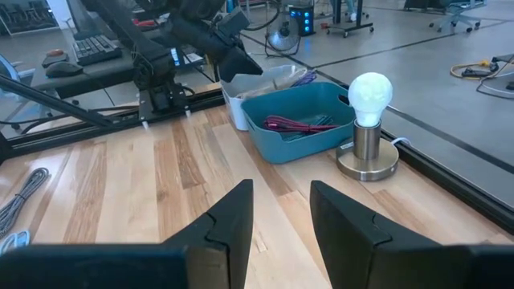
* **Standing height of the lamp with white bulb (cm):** 15.0
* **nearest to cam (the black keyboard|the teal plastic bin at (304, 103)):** teal plastic bin
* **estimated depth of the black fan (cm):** 354.9
